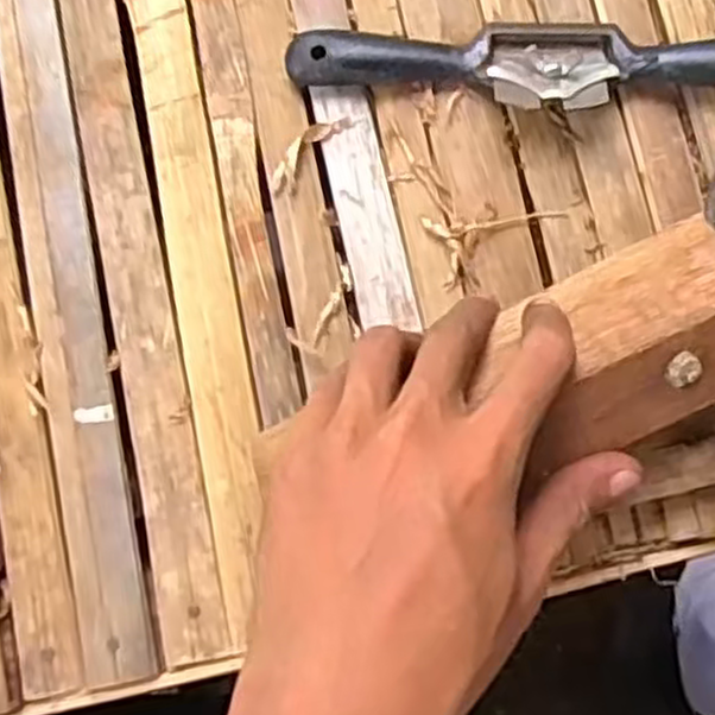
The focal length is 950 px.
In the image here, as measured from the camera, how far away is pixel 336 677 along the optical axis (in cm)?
24.6

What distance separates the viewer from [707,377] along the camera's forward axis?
0.990 ft

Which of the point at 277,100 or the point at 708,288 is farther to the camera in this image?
the point at 277,100

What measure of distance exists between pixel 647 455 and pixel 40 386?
0.735 feet

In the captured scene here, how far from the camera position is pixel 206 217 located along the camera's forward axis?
1.204ft

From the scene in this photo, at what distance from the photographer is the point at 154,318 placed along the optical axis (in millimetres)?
365

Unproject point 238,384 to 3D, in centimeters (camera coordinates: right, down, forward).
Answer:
(-4.5, 0.9, 36.4)

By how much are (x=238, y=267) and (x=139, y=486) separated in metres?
0.089

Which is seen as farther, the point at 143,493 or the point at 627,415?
the point at 143,493

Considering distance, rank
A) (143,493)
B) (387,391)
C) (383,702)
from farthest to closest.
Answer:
(143,493), (387,391), (383,702)

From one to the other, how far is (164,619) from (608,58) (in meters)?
0.268

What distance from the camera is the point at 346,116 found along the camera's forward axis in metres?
0.366

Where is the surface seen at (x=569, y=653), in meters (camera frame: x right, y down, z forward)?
(0.160, 0.221, 0.734)

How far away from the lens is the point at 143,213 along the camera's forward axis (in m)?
0.369

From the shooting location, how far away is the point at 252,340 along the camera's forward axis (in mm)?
364

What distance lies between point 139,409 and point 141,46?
144 mm

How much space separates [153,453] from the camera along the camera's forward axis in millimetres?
361

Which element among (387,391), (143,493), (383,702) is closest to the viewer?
(383,702)

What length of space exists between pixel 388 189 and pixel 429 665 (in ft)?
0.608

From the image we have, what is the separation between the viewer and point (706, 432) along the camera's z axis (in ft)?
1.102

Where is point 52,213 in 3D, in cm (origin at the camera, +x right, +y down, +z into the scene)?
(-11.8, -5.6, 36.5)

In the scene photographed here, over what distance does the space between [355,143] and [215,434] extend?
124 millimetres
